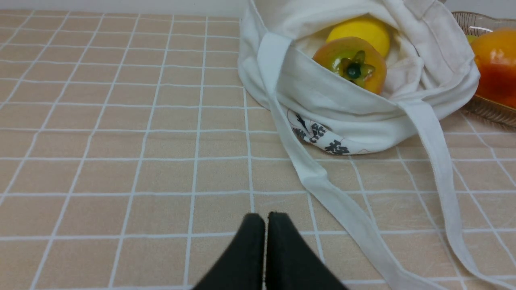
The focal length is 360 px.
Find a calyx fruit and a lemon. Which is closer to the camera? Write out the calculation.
Calyx fruit: at (350, 65), depth ≈ 33.2 cm
Lemon: at (360, 30), depth ≈ 40.1 cm
Comparison: 33.2 < 40.1
Closer to the camera: calyx fruit
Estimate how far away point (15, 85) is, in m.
0.387
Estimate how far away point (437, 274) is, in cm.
26.3
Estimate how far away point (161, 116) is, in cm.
36.8
